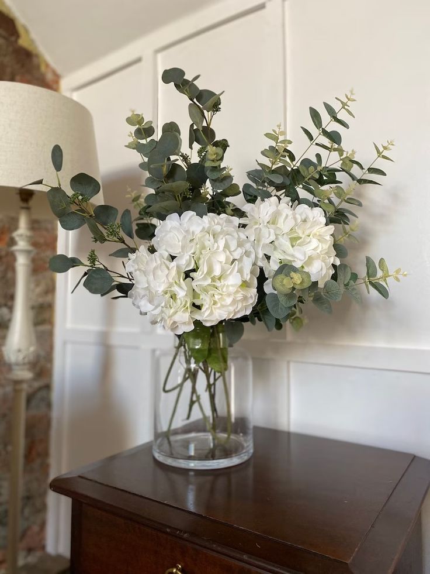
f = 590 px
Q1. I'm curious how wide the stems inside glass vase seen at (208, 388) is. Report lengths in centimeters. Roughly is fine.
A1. Approximately 11 centimeters.

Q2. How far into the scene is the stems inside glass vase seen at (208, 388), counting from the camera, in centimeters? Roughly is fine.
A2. The depth is 101 centimeters.

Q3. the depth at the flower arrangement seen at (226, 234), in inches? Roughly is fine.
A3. Depth: 34 inches.

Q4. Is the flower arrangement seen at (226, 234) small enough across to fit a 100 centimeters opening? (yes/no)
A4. yes

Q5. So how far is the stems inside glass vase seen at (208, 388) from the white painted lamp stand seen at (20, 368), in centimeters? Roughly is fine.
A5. Approximately 55 centimeters.

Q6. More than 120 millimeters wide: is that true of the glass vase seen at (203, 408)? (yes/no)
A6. yes

